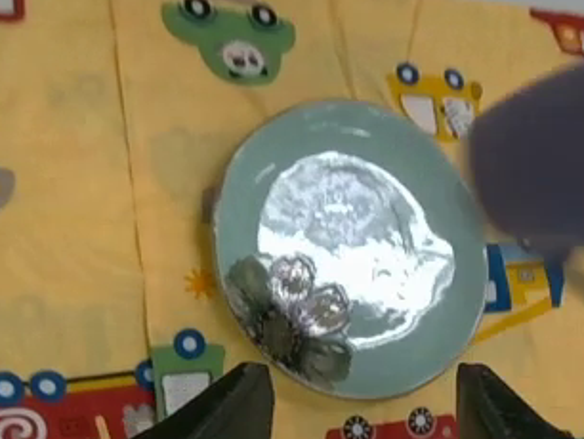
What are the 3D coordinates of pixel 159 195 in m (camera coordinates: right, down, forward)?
(-0.077, -0.013, 0.458)

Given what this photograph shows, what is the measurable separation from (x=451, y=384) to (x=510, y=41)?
284mm

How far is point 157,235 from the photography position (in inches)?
17.75

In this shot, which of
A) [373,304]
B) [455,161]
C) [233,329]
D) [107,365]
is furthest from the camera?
[455,161]

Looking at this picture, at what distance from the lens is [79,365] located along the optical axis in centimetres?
41.8

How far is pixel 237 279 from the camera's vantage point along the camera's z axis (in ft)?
1.471

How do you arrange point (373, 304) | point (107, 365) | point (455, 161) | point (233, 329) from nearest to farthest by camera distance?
point (107, 365) → point (233, 329) → point (373, 304) → point (455, 161)

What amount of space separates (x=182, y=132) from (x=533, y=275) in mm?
277

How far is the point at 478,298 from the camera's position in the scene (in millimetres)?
505

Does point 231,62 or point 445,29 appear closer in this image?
point 231,62

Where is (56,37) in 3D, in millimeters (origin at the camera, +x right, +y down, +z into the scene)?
(-133, -103, 461)

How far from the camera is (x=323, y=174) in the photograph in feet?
1.624

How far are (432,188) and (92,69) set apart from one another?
0.753ft

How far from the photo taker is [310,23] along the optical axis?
53.0cm

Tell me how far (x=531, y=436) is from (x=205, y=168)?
392 mm

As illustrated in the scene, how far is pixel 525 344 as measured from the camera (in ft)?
1.753

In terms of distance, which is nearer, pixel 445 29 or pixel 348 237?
pixel 348 237

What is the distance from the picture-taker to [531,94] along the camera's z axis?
305mm

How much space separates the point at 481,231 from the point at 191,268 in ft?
0.676

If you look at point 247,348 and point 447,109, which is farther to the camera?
point 447,109

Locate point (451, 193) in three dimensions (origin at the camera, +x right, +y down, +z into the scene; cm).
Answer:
(11.3, -1.8, 52.2)

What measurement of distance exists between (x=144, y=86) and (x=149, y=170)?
0.052 m

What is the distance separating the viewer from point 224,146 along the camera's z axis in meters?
0.482
